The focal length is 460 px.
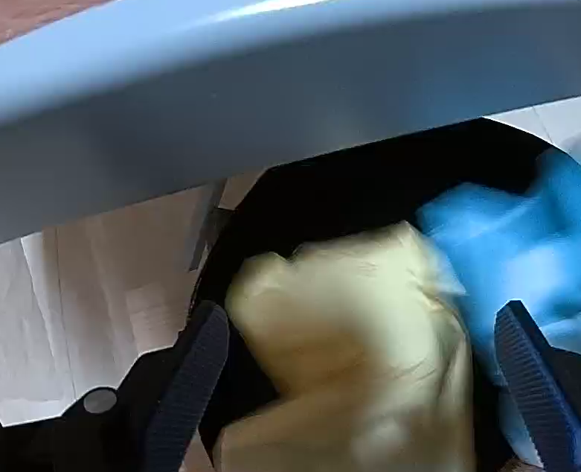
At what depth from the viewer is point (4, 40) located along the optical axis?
7.7cm

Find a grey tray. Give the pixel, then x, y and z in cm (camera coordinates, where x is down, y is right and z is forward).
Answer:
(288, 71), at (-2.1, -0.1, 5.7)

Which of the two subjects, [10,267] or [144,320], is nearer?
[10,267]

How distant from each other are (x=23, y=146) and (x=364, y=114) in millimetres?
53

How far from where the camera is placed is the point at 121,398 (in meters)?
0.08

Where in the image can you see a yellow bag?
(355,383)

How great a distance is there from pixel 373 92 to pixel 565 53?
0.119 ft

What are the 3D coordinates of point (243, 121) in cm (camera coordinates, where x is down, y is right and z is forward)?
(-1.7, -0.7, 6.5)

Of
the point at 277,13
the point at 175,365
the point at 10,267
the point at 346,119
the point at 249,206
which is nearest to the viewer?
the point at 277,13

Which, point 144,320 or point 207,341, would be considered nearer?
point 207,341

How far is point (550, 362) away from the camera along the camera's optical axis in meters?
0.09

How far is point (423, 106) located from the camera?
0.07 metres

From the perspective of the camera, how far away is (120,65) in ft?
0.16

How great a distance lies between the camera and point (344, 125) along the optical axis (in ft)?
0.24

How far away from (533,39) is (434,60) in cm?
1.7

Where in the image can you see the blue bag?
(556, 256)

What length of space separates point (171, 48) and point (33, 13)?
0.184 feet

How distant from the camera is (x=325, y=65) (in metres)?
0.06

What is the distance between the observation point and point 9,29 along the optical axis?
77 millimetres

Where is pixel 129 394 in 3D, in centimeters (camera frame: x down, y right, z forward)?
(3.2, -3.3, 8.5)
